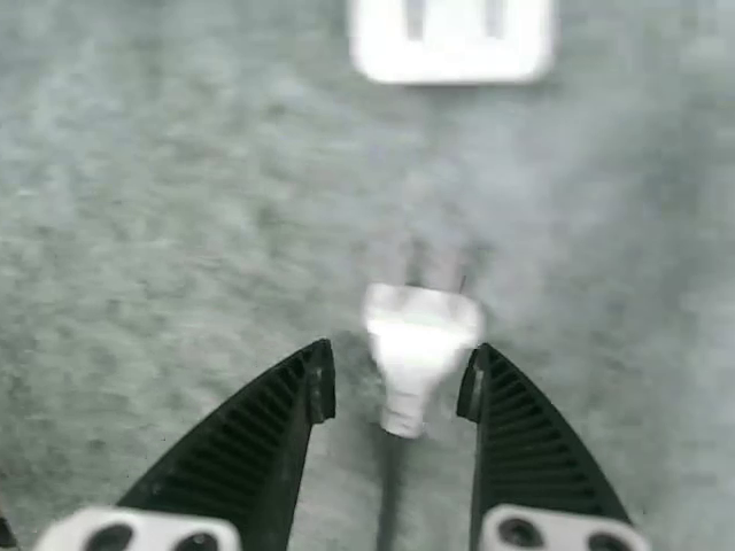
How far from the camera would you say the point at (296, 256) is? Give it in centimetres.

Roughly 11.6 centimetres.

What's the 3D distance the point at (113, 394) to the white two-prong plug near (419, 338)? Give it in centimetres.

Roughly 8.3 centimetres.

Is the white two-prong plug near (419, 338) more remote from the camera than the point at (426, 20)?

Yes.

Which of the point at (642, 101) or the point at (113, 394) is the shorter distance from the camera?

The point at (642, 101).

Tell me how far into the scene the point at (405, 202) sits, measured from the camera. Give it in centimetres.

Roughly 11.1 centimetres.

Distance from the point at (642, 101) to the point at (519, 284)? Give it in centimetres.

Roughly 4.4 centimetres.

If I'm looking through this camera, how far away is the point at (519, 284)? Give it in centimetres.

Roughly 11.8 centimetres.

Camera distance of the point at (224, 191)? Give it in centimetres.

Roughly 11.0 centimetres.

